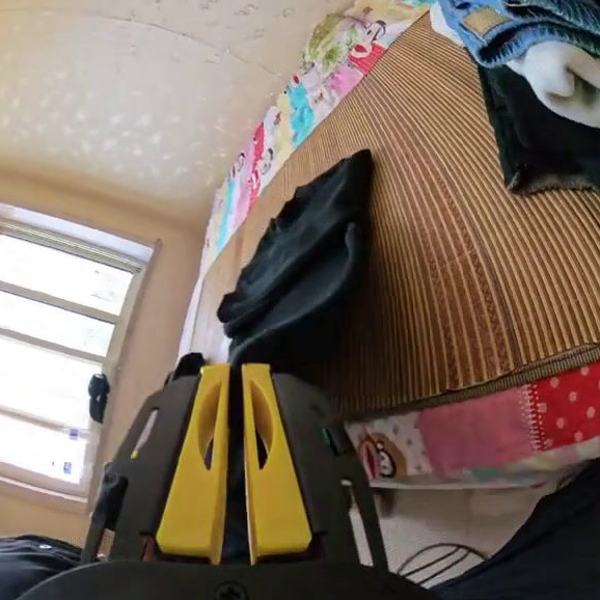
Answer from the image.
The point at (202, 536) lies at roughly 0.047 m from the camera.
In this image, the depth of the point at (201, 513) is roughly 0.052 m.
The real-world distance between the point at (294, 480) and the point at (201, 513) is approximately 0.025 m.
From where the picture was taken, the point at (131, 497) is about 0.050 m away.
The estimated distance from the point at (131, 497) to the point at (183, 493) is 0.013 m.
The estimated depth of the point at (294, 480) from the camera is 0.066 m.
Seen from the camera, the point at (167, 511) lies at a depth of 0.050 m.
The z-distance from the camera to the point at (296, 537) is 0.051 m.
